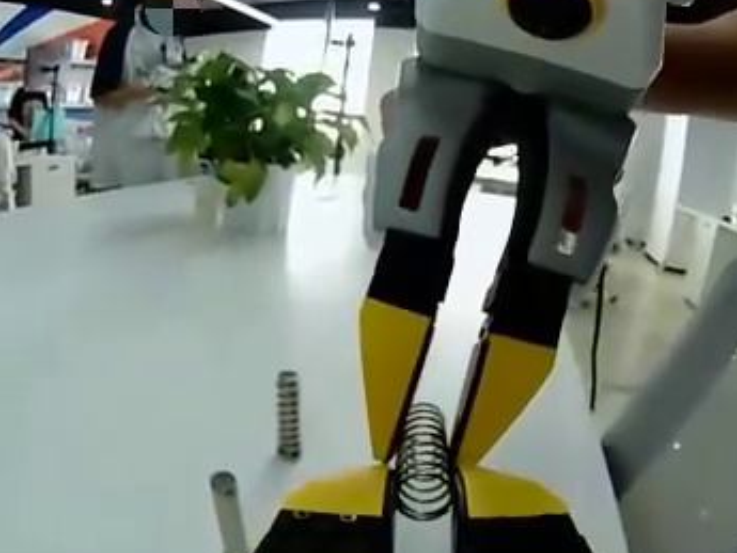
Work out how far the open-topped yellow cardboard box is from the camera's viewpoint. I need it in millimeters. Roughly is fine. No open-topped yellow cardboard box in view, so I can't say.
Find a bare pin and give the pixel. (227,515)
